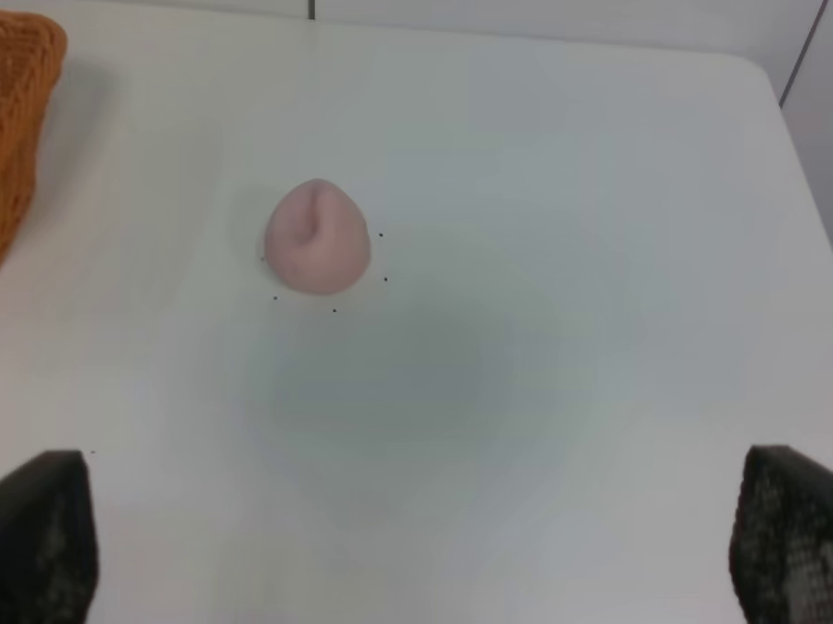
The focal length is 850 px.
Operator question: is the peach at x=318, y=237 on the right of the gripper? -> no
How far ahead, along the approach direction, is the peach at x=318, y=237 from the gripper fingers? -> 354 mm
